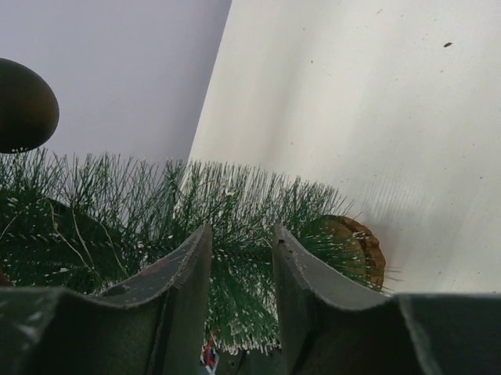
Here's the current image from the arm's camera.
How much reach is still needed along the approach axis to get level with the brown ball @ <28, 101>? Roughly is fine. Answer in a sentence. Along the gripper's pointing direction, the brown ball @ <28, 101> lies ahead of the fingertips by 5 cm.
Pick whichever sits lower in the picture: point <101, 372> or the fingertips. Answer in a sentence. In the picture, point <101, 372> appears lower than the fingertips.
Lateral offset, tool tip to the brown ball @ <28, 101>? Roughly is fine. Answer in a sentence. Lining my fingers up with the brown ball @ <28, 101> takes a sideways move of 10 cm left.
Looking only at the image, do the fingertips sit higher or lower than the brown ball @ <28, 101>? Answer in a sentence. The fingertips are lower in the image.
